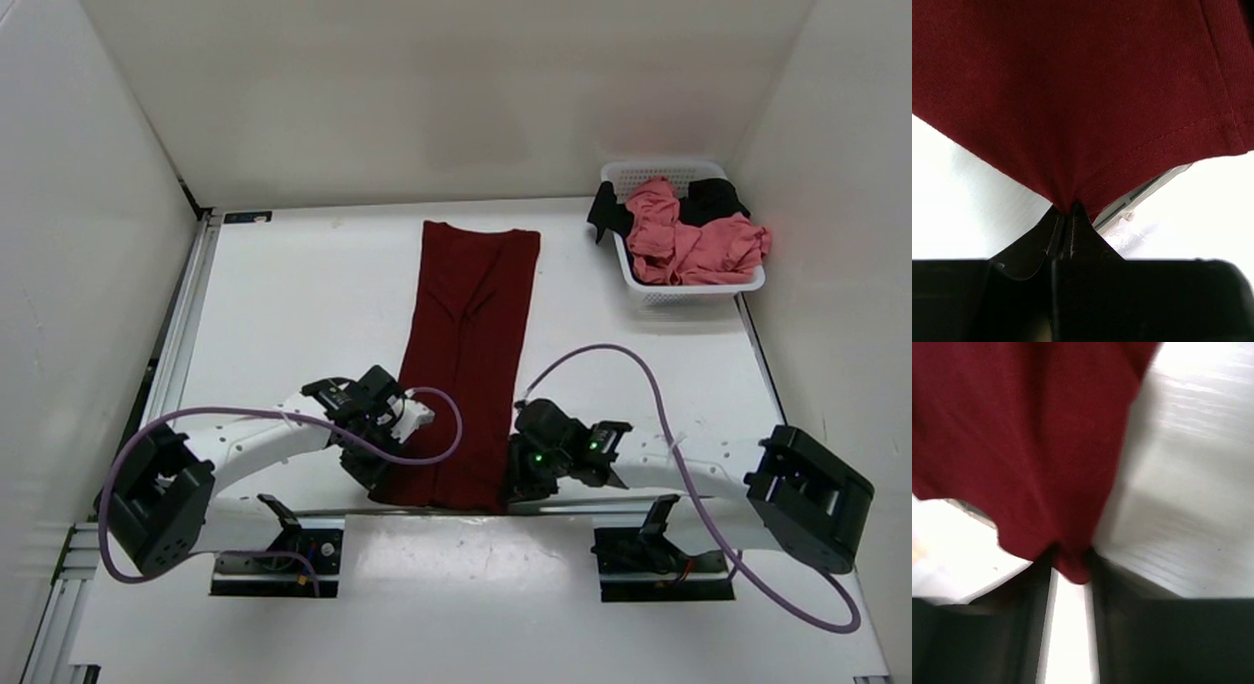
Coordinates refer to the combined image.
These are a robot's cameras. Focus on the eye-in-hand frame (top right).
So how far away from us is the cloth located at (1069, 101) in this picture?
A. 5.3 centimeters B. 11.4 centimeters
B.
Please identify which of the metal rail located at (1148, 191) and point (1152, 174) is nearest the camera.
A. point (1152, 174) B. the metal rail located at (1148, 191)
A.
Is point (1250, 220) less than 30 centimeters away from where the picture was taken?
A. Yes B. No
A.
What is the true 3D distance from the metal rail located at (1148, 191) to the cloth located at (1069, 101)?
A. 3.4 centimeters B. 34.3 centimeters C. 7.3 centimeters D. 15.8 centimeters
C.
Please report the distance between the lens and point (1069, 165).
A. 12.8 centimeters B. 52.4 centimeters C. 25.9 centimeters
A.
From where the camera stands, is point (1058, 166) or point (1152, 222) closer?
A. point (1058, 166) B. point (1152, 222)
A.
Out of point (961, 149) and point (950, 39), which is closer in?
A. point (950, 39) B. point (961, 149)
A.
